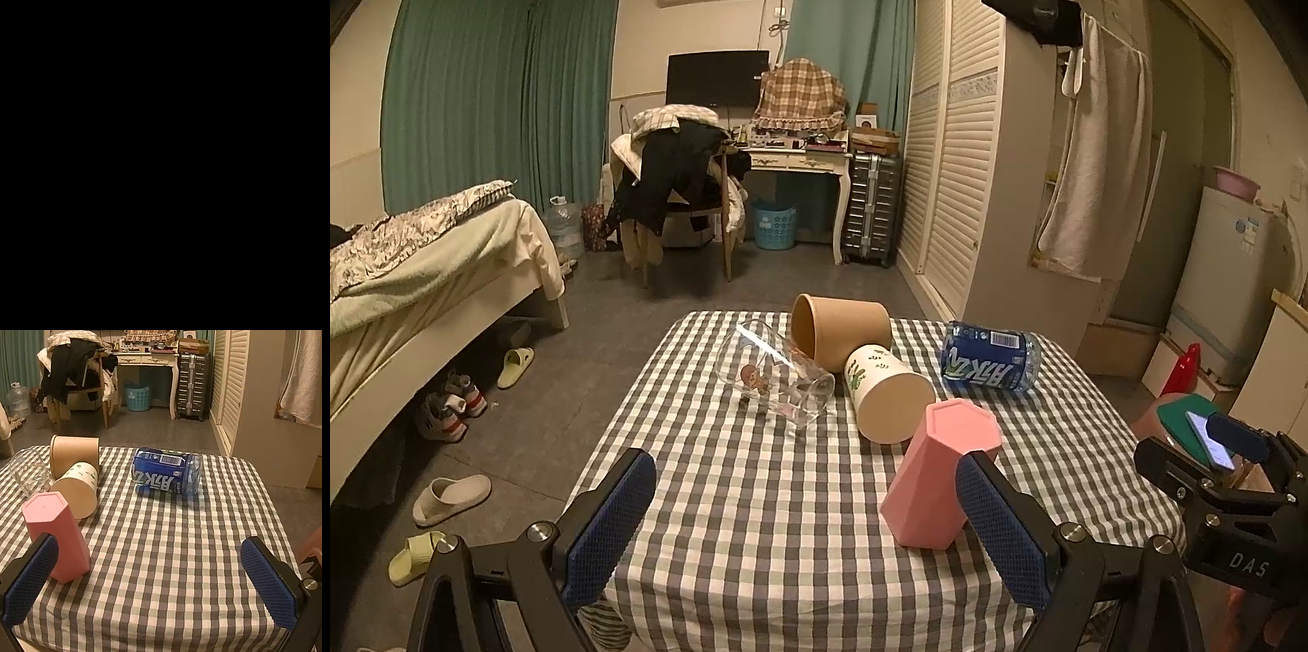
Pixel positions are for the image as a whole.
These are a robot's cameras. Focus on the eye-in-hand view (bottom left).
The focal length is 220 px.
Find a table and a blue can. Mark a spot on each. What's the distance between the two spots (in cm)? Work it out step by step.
Table: pixel (168, 571), depth ~ 24.3 cm
Blue can: pixel (167, 470), depth ~ 34.1 cm
Gap across the image ~ 12.0 cm
Depth gap = 34.1 - 24.3 = 9.8 cm
Distance = sqrt(gap across the image**2 + depth gap**2) = sqrt(12.0**2 + 9.8**2) = 15.5 cm
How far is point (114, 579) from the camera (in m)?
0.231
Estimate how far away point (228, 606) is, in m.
0.198
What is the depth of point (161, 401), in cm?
254.1
